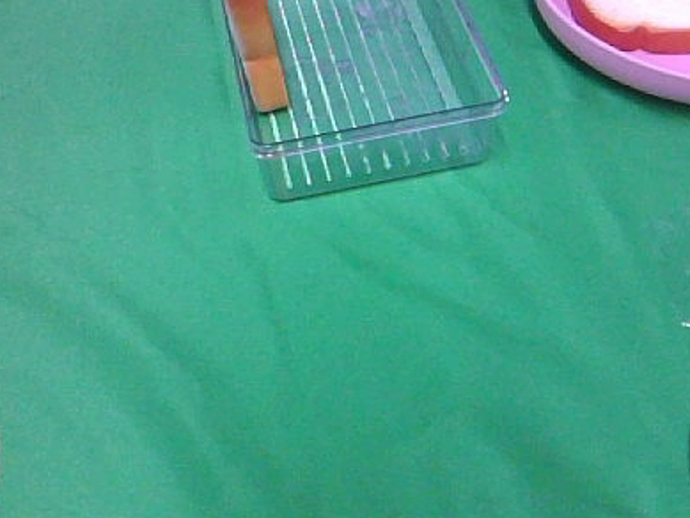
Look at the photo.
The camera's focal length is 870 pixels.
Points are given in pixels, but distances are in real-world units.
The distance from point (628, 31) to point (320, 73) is 18.0 centimetres.
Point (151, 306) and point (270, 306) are 5.7 centimetres apart.
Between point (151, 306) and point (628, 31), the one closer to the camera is point (151, 306).
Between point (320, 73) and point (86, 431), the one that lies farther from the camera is point (320, 73).
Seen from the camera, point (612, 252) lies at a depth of 43.6 centimetres.
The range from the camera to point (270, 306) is 42.3 centimetres.
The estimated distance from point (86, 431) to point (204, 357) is 5.9 centimetres.
